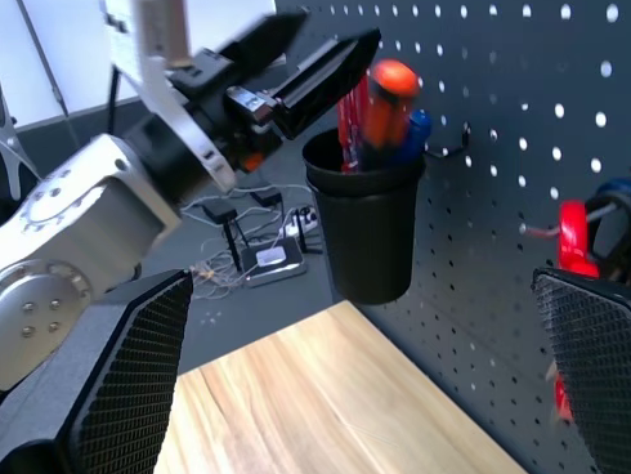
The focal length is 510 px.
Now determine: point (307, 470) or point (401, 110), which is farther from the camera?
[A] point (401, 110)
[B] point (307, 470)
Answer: [B] point (307, 470)
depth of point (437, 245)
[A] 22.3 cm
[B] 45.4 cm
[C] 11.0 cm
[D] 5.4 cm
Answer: [B] 45.4 cm
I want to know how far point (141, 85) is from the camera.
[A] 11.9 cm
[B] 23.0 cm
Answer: [B] 23.0 cm
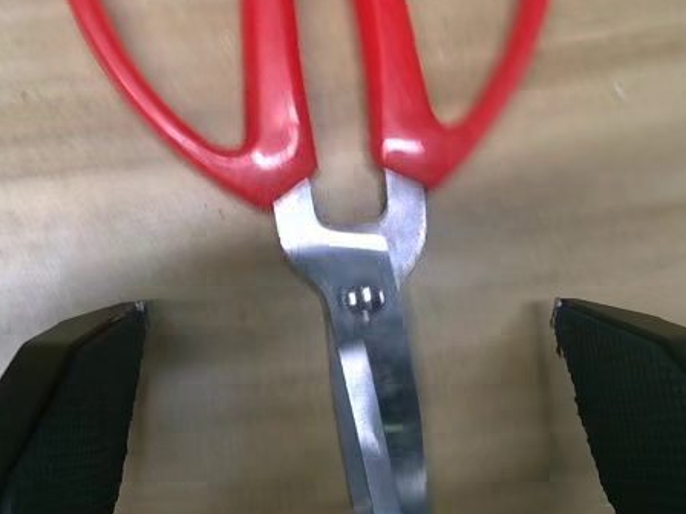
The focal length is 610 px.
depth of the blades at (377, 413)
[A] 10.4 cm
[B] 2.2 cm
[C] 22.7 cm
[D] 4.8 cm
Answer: [A] 10.4 cm
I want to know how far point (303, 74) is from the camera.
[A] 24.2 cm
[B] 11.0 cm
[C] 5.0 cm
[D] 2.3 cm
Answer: [B] 11.0 cm
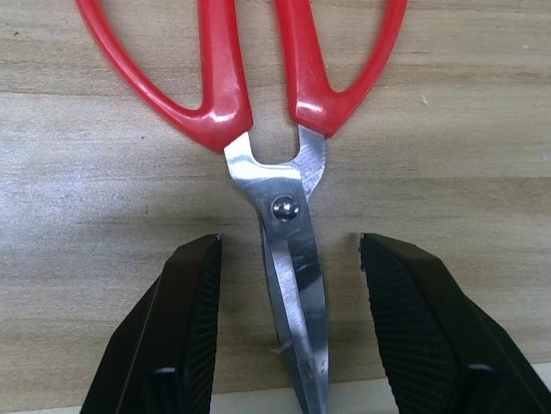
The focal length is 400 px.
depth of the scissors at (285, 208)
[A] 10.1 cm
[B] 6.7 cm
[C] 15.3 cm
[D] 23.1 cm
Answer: [A] 10.1 cm
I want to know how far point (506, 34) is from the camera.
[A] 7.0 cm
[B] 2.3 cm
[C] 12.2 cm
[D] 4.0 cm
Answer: [C] 12.2 cm
